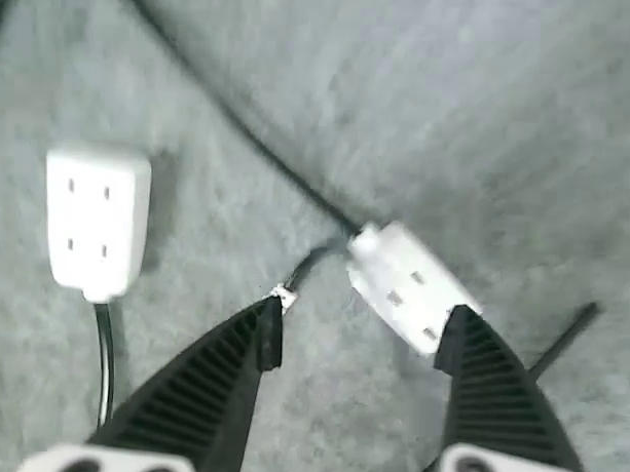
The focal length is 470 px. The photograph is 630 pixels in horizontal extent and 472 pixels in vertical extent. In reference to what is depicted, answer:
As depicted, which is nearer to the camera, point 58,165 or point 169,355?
point 58,165

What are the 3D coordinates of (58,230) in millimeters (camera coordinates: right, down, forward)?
(-96, -2, 173)

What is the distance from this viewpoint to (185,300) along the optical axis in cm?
20.5

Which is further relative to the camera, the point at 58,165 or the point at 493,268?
the point at 493,268

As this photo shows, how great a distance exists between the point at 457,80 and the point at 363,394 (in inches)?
5.78

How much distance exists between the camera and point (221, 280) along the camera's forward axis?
0.204 metres

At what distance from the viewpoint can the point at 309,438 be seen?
0.230m

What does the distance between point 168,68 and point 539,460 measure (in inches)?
6.66

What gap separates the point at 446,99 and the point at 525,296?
0.097 m

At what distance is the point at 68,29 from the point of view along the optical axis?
17.1 centimetres

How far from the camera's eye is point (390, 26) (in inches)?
7.02

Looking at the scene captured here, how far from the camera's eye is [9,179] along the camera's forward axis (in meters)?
0.186

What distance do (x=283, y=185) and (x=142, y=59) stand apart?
7.2cm

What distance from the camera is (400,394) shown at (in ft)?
0.743

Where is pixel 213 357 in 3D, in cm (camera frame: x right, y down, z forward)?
(-2.2, 2.7, 10.2)

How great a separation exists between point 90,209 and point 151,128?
3.9 cm

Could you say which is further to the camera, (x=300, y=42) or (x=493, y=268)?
(x=493, y=268)

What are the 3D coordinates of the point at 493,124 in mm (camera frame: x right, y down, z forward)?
(73, -45, 192)

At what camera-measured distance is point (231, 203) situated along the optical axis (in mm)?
194

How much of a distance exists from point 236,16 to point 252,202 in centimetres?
7.1

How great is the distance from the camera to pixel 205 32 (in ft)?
0.571
